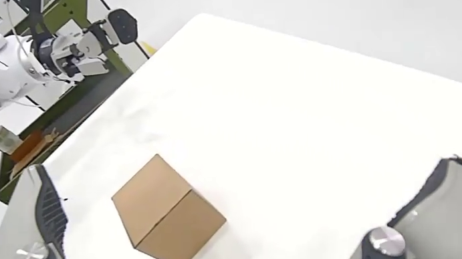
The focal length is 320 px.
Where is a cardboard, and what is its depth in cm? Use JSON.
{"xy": [168, 221], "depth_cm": 33.2}
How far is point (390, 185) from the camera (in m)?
0.299
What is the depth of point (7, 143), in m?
1.183
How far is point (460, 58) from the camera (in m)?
1.016
